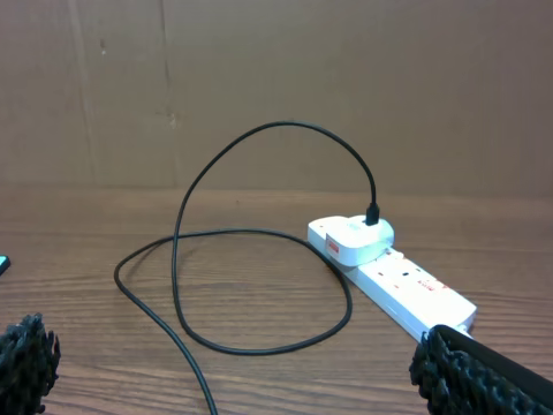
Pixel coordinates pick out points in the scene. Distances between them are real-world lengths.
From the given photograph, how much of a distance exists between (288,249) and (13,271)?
330mm

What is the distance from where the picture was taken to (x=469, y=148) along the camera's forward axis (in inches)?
24.05

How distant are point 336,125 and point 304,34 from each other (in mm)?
143

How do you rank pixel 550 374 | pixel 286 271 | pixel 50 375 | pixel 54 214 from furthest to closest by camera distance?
pixel 54 214 → pixel 286 271 → pixel 550 374 → pixel 50 375

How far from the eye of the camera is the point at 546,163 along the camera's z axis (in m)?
0.620

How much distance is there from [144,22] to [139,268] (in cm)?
36.3

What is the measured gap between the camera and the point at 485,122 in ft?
1.948

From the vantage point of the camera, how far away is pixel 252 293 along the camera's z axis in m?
0.395

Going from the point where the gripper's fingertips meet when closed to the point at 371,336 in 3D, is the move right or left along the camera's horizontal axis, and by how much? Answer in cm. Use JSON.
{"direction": "right", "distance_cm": 9.4}

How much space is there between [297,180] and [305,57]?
7.66 inches

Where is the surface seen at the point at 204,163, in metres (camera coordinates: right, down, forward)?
(-0.123, -0.075, 0.625)

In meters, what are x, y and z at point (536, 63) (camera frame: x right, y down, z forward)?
(0.365, -0.203, 0.556)

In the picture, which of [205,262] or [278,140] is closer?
[205,262]

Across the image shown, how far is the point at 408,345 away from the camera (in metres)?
0.340

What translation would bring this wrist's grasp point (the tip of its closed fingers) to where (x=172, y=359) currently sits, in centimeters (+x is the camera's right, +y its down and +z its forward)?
(-8.1, 9.5, 21.9)

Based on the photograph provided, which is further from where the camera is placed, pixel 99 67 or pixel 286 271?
pixel 99 67

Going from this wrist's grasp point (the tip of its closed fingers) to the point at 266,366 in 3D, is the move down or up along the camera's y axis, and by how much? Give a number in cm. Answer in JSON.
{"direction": "down", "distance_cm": 9.8}

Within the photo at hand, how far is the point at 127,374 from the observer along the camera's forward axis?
0.972 ft

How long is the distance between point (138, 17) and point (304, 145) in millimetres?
317

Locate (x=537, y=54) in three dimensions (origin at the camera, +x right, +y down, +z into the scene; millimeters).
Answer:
(363, -214, 551)

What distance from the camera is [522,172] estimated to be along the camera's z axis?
24.68 inches

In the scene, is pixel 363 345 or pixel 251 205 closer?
pixel 363 345

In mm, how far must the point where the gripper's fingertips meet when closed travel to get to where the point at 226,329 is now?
269

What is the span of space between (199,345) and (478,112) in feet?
1.723

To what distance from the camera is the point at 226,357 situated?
31.8cm

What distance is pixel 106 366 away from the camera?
0.991ft

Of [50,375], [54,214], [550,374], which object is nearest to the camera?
[50,375]
